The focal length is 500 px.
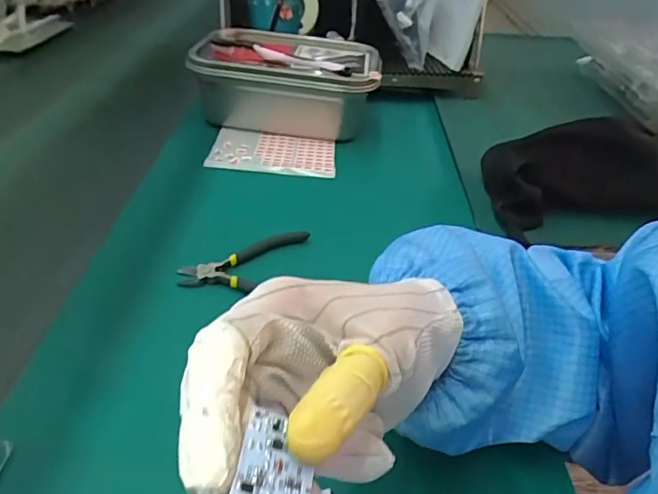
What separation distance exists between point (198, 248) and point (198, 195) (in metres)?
0.07

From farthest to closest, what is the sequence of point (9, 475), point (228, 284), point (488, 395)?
point (228, 284)
point (9, 475)
point (488, 395)

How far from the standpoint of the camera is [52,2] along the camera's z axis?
1.06 m

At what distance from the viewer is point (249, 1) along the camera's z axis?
2.534ft

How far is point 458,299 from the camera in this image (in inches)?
9.84

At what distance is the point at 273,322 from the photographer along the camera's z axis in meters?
0.18

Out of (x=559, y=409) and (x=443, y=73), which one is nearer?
(x=559, y=409)

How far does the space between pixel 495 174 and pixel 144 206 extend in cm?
38.9

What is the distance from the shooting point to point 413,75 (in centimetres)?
77.7

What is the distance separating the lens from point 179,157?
57.4cm

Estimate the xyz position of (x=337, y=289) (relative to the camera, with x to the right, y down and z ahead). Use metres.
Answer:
(0.003, 0.017, 0.205)

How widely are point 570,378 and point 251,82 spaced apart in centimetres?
47.6

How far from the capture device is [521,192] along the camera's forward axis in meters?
0.50

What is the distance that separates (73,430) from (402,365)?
9.62 inches

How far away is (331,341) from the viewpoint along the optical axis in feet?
0.63

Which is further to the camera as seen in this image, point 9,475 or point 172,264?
point 172,264

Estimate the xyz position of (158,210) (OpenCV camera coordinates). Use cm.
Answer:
(-19.7, -4.2, 58.2)

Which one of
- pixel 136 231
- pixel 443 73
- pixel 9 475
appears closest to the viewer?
pixel 9 475

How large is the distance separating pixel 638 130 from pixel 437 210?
228 millimetres

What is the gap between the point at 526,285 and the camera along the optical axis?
31.4 centimetres

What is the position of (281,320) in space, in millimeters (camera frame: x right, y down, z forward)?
(-18, 27, 187)

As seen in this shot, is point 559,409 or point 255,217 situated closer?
point 559,409

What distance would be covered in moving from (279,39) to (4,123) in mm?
494
